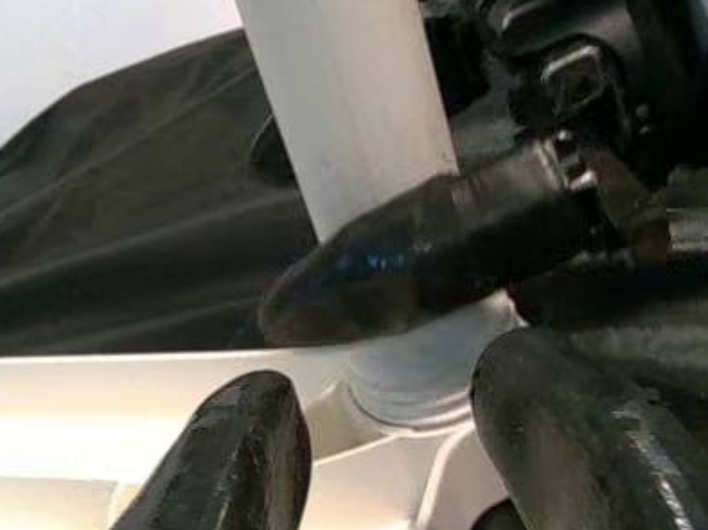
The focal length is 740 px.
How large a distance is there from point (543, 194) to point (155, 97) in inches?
16.62

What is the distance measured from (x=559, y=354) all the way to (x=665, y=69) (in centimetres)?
9.8

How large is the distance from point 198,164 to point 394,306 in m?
0.281

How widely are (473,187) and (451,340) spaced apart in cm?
3.5

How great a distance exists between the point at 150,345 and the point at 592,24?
0.208m

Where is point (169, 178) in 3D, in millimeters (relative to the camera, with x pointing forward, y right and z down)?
(400, -102, -47)

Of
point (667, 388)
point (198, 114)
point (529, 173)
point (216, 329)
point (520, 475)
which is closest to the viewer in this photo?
point (520, 475)

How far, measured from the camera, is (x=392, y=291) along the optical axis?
0.145 m

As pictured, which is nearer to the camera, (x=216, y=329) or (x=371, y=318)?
(x=371, y=318)

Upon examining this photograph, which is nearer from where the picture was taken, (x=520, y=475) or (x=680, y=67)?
(x=520, y=475)

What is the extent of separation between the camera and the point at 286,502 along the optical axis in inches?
3.24

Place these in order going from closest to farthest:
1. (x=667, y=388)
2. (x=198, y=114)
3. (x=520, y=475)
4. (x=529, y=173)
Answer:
(x=520, y=475) → (x=529, y=173) → (x=667, y=388) → (x=198, y=114)

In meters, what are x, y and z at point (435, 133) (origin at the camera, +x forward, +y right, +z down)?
(0.150, 0.017, -0.027)

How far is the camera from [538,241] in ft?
0.460

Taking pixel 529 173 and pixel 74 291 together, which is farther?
pixel 74 291

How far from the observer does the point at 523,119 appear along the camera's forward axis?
16.8 centimetres

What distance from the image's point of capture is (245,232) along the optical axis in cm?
33.1

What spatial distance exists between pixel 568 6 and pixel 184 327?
0.196m

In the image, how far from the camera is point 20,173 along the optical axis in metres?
0.496

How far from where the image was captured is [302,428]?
0.099 m

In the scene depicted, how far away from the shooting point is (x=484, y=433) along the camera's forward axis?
4.06 inches

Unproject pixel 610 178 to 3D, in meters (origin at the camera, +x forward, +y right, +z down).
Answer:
(0.137, 0.047, -0.016)

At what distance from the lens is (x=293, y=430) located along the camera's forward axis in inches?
3.64
